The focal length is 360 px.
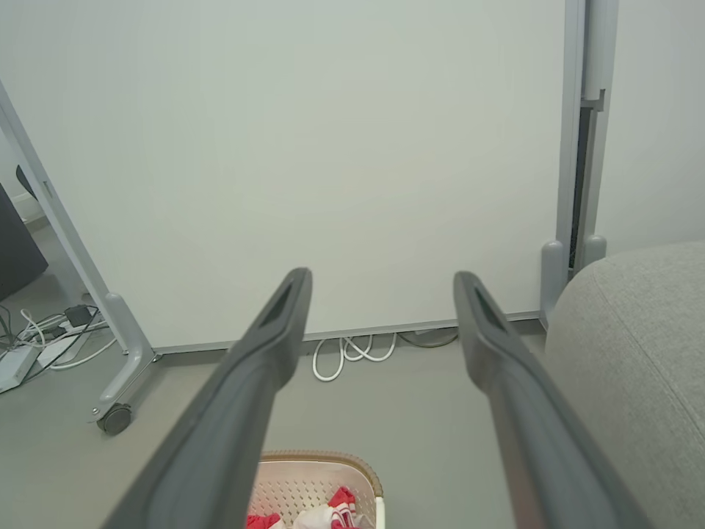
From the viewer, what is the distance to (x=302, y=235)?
2.327 ft

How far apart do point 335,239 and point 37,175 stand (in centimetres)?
58.5

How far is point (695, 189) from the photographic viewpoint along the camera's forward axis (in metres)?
0.566

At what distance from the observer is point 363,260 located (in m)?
0.718

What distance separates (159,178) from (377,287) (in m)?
0.461

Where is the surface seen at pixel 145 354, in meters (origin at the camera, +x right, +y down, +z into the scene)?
(-0.491, 0.214, 0.890)

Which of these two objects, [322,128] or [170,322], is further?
[170,322]

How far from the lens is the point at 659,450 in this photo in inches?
8.90

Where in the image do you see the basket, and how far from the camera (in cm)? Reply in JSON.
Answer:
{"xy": [300, 478], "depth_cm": 48.6}

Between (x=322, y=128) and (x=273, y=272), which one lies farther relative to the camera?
(x=273, y=272)

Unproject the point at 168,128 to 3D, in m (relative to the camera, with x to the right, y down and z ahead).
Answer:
(-0.319, -0.237, 0.644)

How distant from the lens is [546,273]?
26.69 inches

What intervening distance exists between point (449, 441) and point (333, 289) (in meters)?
0.361

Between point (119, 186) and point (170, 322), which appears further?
point (170, 322)

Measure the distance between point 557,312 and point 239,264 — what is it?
592mm

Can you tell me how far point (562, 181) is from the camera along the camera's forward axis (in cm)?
59.4

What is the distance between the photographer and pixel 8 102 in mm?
660

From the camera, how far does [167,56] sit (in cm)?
58.8
